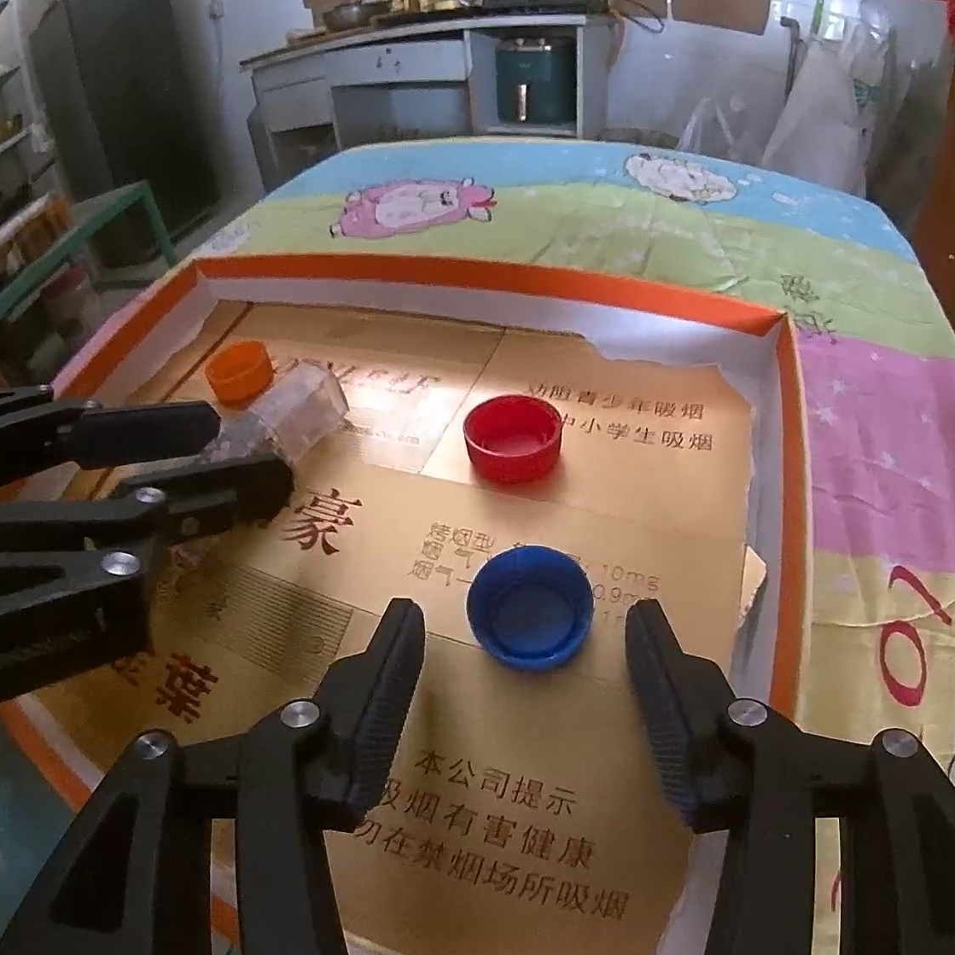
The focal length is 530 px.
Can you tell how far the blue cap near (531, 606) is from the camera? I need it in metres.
0.130 m
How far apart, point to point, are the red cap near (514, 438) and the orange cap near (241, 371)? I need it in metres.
0.132 m
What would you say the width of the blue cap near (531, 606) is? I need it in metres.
0.031 m
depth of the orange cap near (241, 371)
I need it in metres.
0.206 m
